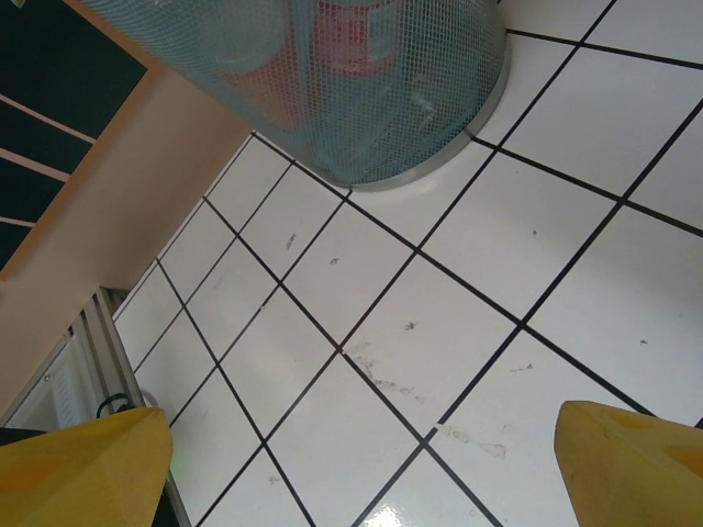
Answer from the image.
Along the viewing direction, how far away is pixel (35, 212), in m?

0.516 m

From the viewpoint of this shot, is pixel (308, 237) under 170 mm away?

No

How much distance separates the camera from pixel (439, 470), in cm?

27.2 cm

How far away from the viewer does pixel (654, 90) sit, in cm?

28.5 cm

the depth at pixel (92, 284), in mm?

603 mm

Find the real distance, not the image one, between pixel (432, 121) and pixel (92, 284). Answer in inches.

20.8 in

